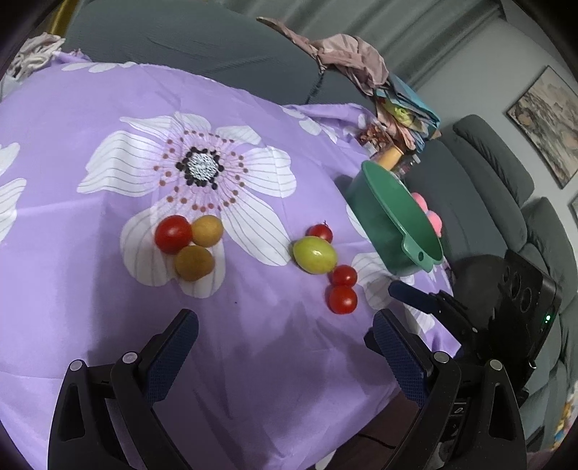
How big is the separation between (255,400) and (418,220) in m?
0.412

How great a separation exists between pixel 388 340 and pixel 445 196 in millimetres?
890

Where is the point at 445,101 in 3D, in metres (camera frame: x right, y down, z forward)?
(1.004, -0.928, 0.917)

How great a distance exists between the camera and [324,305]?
0.205 m

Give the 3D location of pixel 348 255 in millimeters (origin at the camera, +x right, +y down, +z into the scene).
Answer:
(69, 9, 248)

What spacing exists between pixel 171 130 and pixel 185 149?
0.028 metres

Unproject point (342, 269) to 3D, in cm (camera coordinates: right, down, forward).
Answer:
(5.7, 2.2, 22.5)

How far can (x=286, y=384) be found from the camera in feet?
0.422

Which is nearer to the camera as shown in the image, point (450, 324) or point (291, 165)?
point (450, 324)

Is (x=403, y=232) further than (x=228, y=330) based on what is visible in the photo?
Yes

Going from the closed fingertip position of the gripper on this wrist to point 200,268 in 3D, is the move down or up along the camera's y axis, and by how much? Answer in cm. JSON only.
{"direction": "up", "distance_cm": 2.1}

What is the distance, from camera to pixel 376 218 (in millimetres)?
262

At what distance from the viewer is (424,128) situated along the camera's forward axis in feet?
2.432

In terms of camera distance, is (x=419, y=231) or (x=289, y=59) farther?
(x=289, y=59)

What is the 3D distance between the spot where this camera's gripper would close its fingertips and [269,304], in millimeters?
49

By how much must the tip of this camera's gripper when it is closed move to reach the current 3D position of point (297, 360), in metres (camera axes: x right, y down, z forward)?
(0.007, 0.049, 0.020)

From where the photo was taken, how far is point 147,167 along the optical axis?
15.8 centimetres

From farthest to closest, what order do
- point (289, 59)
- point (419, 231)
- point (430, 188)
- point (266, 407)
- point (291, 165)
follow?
point (430, 188), point (289, 59), point (419, 231), point (291, 165), point (266, 407)

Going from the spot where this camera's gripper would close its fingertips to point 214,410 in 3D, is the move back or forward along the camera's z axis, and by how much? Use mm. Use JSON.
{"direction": "back", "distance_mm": 36}

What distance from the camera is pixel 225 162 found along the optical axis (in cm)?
21.5

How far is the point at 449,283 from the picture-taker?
62.9cm

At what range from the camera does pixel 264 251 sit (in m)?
0.205

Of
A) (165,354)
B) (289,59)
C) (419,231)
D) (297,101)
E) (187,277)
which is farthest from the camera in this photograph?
(297,101)

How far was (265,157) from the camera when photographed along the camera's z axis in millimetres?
249

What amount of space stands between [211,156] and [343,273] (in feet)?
0.596

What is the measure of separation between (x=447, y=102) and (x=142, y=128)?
1.589 m

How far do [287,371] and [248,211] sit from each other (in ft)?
0.495
